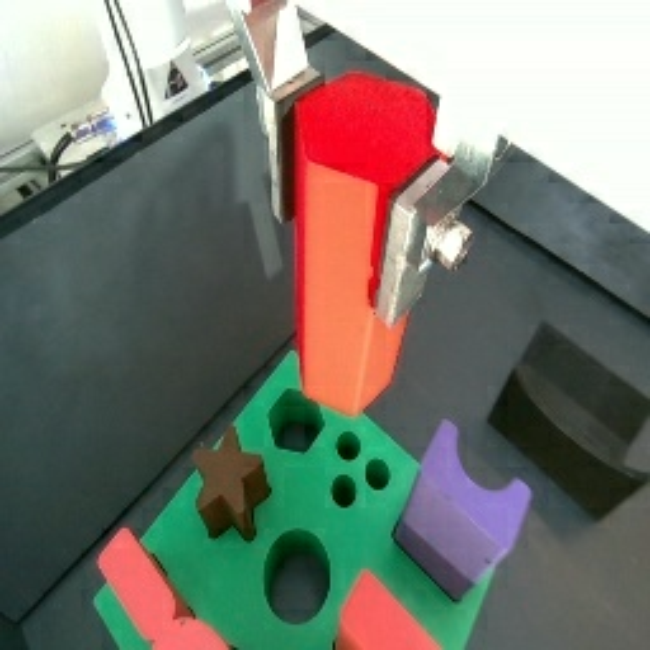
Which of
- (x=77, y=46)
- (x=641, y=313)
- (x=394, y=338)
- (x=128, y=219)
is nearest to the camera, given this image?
(x=394, y=338)

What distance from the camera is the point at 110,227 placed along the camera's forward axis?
36.6cm

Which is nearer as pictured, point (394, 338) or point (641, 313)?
point (394, 338)

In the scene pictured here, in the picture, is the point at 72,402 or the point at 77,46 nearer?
the point at 72,402

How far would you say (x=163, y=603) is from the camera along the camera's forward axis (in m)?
0.252

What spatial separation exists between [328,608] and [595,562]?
250 mm

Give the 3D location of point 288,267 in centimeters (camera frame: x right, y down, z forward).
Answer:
(-3.4, -5.2, 46.4)

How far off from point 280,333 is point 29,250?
24.5 cm

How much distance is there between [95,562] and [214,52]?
0.767m

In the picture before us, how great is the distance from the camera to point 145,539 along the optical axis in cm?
32.1

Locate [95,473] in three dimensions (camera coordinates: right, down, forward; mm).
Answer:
(-203, 100, 361)

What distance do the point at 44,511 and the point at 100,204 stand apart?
20.9cm

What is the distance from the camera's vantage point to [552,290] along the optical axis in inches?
20.10

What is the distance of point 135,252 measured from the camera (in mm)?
378

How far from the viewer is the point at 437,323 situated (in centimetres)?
48.6

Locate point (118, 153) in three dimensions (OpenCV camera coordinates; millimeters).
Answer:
(-209, -137, 413)

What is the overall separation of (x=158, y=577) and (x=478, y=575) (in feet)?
0.684

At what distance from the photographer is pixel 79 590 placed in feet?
1.142

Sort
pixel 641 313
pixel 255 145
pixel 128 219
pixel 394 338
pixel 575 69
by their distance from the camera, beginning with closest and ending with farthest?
pixel 575 69, pixel 394 338, pixel 128 219, pixel 255 145, pixel 641 313

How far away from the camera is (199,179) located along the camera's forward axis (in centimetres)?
41.0

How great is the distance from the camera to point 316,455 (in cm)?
35.3

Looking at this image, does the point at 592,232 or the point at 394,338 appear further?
the point at 592,232

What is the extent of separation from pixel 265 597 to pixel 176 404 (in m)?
0.171
